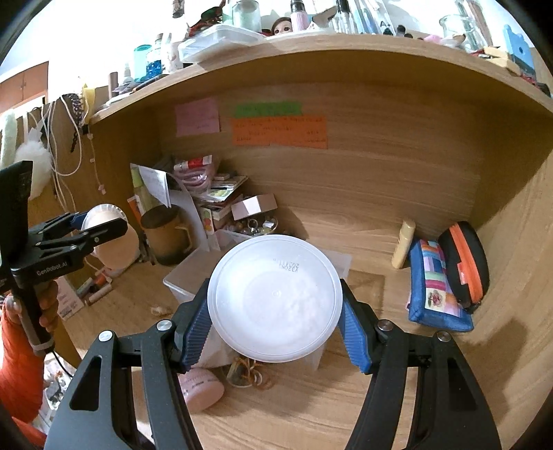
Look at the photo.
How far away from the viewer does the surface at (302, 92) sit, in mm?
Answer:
Roughly 326 millimetres.
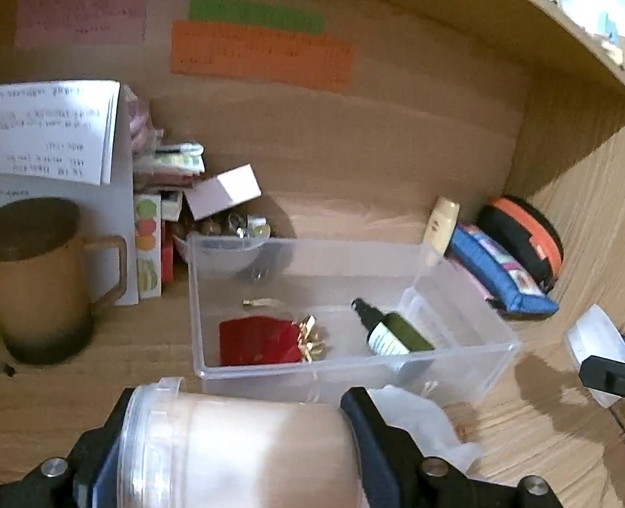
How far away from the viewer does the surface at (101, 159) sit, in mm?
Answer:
Roughly 202 millimetres.
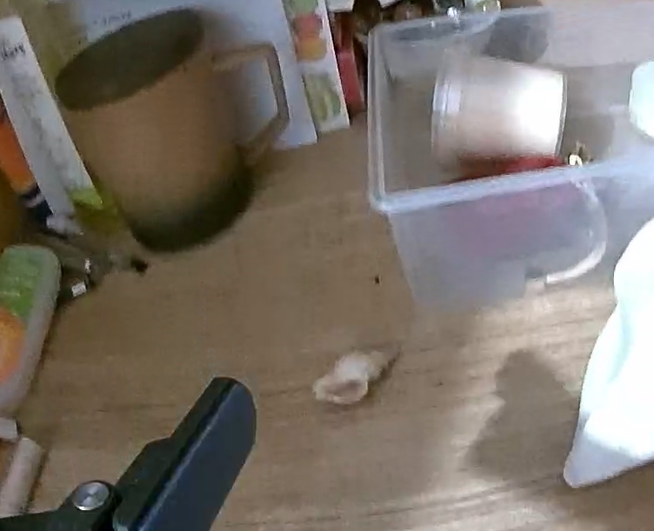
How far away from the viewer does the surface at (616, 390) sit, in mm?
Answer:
Roughly 143 millimetres.
